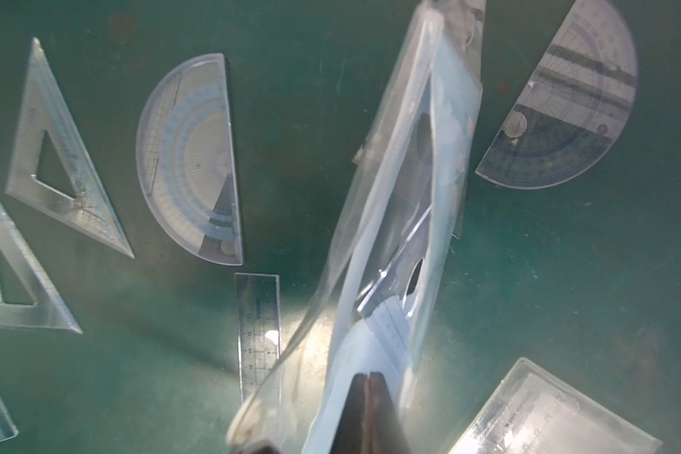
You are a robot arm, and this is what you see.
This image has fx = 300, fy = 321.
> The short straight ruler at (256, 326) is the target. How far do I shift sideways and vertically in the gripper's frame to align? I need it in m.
Left 0.065m / down 0.044m.
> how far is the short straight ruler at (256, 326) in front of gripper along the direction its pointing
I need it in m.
0.070m.
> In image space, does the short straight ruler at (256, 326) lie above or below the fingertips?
Above.
